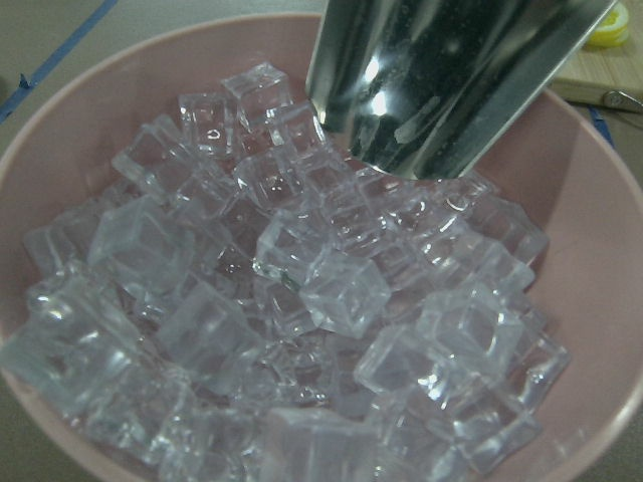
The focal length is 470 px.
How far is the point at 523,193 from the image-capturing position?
207mm

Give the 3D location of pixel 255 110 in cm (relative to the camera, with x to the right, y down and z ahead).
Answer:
(-3.2, -6.4, 22.6)

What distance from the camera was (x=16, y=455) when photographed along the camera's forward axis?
182mm

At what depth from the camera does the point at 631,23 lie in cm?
40.8

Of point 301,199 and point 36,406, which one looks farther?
point 301,199

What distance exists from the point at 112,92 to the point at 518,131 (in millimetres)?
177

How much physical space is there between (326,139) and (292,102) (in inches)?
1.00

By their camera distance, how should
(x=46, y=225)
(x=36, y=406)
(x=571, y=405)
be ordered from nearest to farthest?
(x=36, y=406) → (x=571, y=405) → (x=46, y=225)

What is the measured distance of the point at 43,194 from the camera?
0.558ft

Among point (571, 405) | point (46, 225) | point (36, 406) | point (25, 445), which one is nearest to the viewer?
point (36, 406)

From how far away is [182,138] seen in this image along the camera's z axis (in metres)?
0.211

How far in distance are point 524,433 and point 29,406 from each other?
0.136 m

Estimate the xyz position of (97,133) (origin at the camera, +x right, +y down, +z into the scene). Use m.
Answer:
(-0.094, -0.047, 0.196)

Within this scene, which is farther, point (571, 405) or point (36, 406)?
point (571, 405)

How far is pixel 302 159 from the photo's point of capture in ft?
0.732

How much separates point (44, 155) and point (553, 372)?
0.651 feet

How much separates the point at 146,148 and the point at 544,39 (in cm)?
15.8

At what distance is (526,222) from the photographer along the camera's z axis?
20.2 centimetres

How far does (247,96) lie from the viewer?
0.223 meters

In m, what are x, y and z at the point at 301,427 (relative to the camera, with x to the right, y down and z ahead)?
(-0.005, 0.048, 0.122)

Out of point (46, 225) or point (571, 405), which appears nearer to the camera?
point (571, 405)

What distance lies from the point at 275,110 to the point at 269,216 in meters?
0.056

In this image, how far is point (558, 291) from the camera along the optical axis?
18.3 cm
